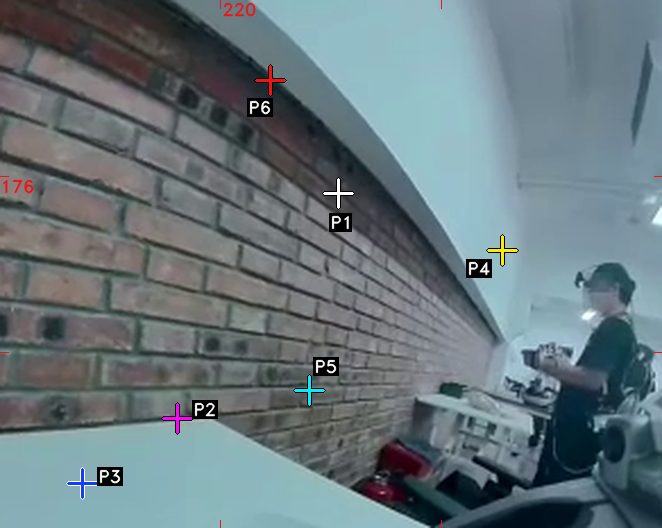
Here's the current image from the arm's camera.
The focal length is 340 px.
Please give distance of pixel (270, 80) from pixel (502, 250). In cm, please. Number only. 245.2
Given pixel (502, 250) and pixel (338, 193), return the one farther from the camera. pixel (502, 250)
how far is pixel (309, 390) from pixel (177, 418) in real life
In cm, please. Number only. 42.8
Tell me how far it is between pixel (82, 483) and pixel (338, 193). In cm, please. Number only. 87.2
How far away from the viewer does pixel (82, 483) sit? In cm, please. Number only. 24.8
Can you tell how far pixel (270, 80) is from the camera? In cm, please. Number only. 73.1
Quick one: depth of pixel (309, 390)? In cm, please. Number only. 88.6
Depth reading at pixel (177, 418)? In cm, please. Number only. 52.8
